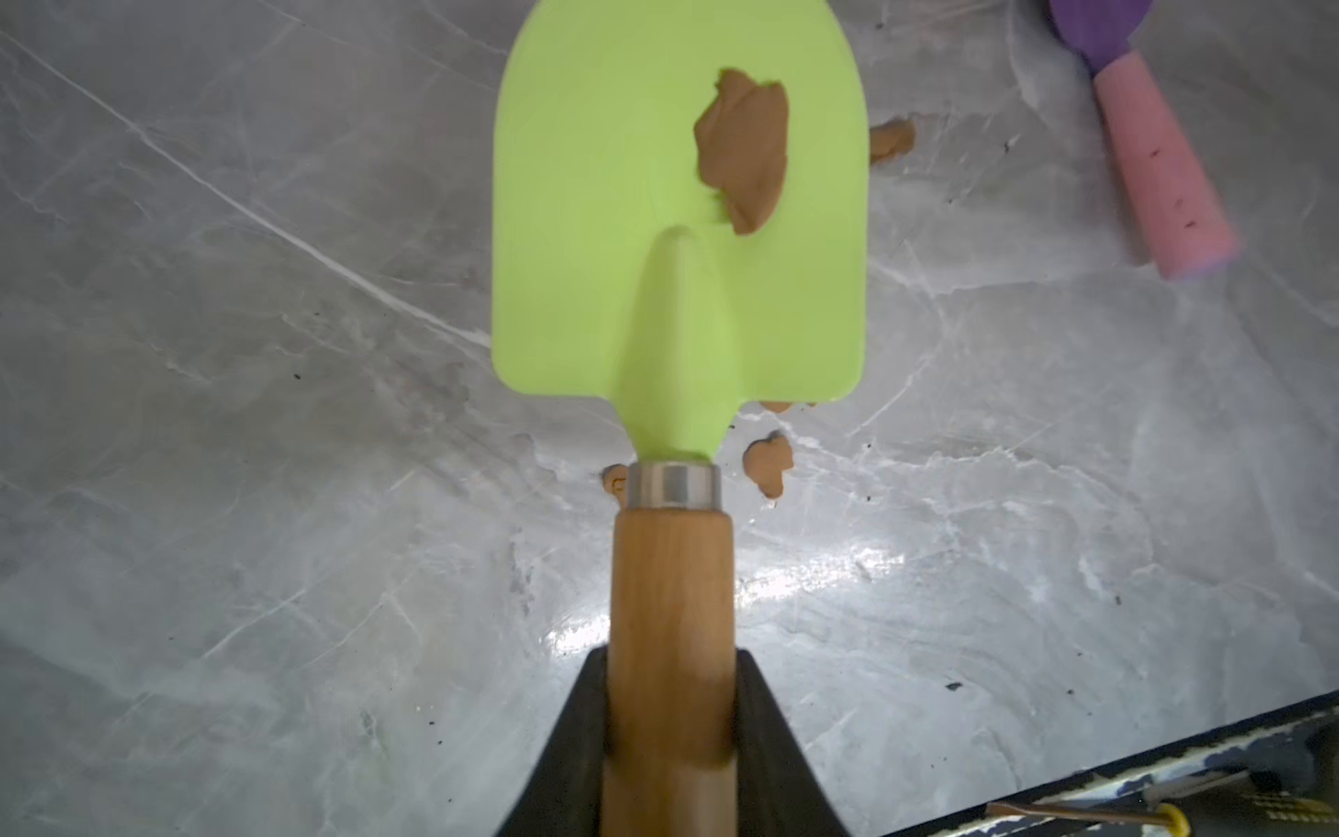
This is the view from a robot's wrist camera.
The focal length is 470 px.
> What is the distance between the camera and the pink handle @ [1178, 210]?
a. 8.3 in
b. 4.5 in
a
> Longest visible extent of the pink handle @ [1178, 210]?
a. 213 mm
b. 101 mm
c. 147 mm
b
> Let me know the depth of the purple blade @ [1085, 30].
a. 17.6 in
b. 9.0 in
b
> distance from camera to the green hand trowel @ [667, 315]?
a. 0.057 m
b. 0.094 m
b
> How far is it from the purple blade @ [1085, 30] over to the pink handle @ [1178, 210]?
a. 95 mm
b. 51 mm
a
